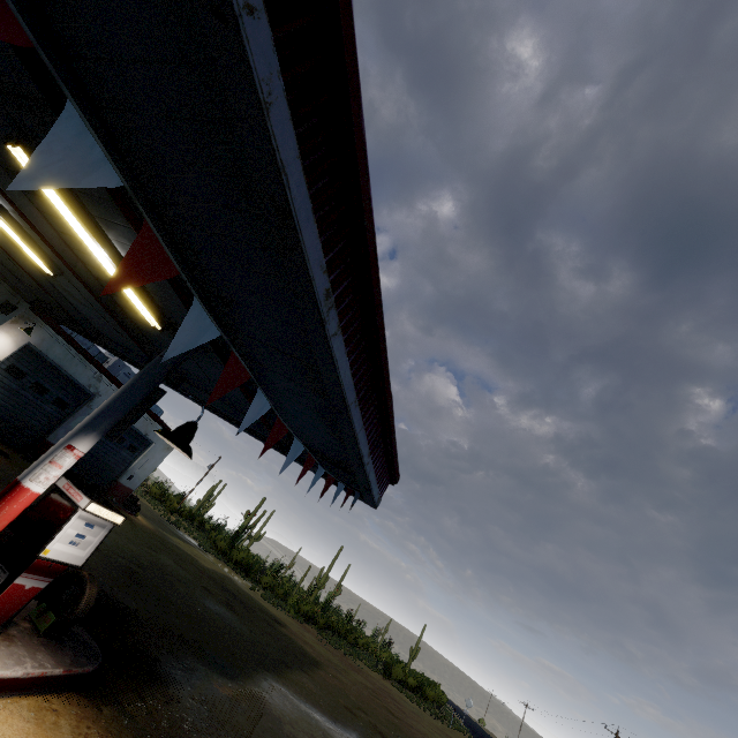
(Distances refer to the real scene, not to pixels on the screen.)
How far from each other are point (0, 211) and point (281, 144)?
7918 millimetres

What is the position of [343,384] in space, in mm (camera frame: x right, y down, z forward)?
(-273, 164, 3877)

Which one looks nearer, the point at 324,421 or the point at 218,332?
the point at 218,332

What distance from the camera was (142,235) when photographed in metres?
1.86

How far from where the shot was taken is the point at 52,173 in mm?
1488

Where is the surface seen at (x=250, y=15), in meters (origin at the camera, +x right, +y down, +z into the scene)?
(-0.54, -1.61, 1.68)

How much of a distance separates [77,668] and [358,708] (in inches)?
526

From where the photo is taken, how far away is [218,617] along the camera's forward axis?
1210cm

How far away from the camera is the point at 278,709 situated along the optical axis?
26.7 ft

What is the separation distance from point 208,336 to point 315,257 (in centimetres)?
94

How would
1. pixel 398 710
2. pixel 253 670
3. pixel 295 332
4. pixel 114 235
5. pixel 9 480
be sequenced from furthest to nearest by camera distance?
pixel 398 710, pixel 9 480, pixel 253 670, pixel 114 235, pixel 295 332

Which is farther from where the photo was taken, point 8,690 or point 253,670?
point 253,670

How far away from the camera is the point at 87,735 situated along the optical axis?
12.8ft

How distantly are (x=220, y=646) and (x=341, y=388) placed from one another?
31.8ft

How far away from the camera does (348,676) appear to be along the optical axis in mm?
20047

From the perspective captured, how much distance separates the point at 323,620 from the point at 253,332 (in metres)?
39.4

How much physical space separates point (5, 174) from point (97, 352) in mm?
13616

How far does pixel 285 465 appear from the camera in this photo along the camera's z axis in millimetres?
3887

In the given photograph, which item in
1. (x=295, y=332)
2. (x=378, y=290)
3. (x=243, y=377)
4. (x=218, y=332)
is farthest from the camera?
(x=295, y=332)

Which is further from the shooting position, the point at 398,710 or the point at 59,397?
the point at 398,710

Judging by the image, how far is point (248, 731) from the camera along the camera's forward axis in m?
6.30

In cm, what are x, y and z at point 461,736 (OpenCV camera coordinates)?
(749, 2964, 2978)

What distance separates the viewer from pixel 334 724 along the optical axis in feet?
32.6
